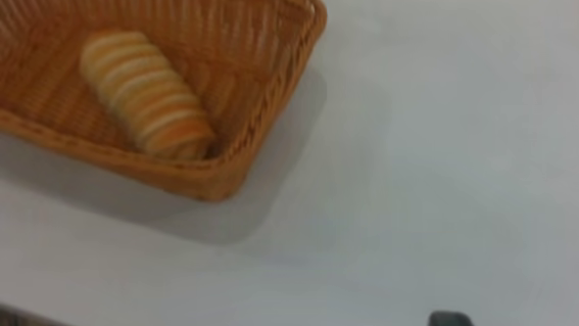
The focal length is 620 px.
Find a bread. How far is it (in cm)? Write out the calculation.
Pixel: (135, 81)
Edges: (118, 120), (176, 73)
Span in the image = sqrt((176 - 118)^2 + (120 - 73)^2) = 75 px
True span: about 5.9 cm
Distance from the camera = focal length * true span / span in the image = 620 * 5.9 / 75 = 48.8 cm
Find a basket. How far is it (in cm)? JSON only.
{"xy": [239, 33], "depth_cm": 53.8}
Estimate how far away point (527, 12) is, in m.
0.631
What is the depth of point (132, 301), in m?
0.452
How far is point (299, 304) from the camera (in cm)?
45.7
